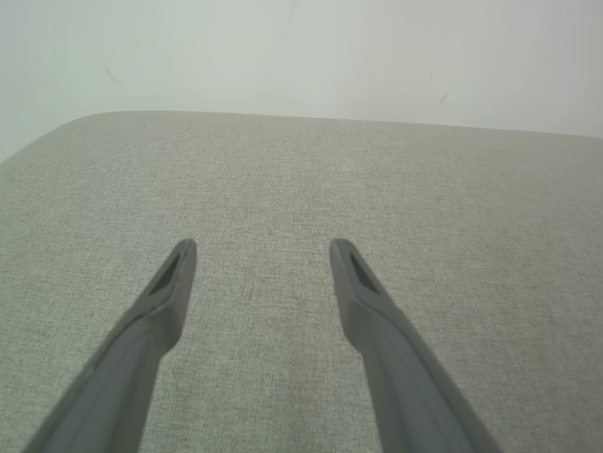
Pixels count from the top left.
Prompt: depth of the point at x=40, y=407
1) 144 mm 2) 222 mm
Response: 1) 144 mm

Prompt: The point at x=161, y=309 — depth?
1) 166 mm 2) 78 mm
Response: 2) 78 mm

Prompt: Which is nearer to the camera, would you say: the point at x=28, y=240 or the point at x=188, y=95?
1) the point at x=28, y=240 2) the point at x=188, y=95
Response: 1) the point at x=28, y=240

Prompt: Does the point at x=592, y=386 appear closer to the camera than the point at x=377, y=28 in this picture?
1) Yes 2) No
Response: 1) Yes

